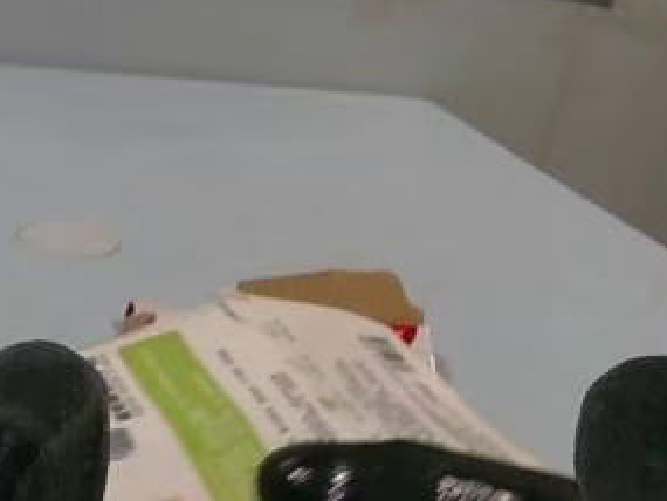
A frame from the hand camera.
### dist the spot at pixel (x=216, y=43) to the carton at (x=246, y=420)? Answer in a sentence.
A string stretched from the spot at pixel (x=216, y=43) to the carton at (x=246, y=420) would measure 66.7 cm.

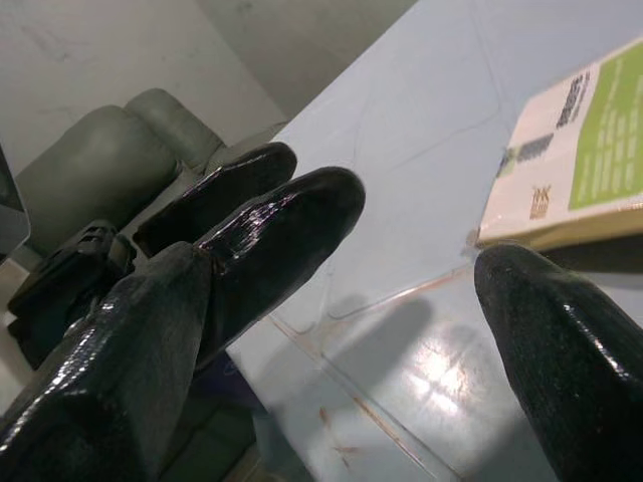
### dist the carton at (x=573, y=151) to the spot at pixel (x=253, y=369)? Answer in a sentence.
A string stretched from the carton at (x=573, y=151) to the spot at pixel (x=253, y=369) would measure 17.5 cm.

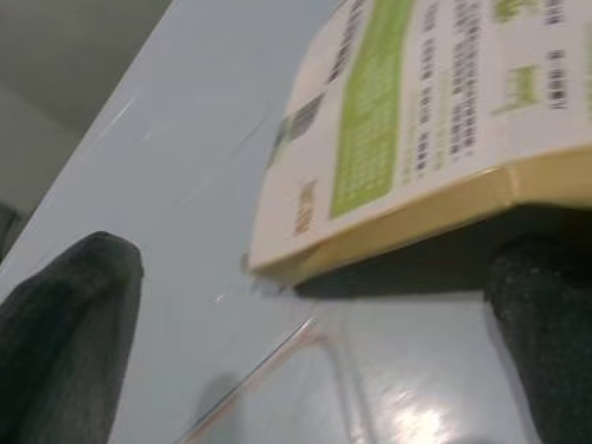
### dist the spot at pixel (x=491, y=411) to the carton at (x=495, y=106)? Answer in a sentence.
A string stretched from the spot at pixel (x=491, y=411) to the carton at (x=495, y=106) would measure 5.1 cm.

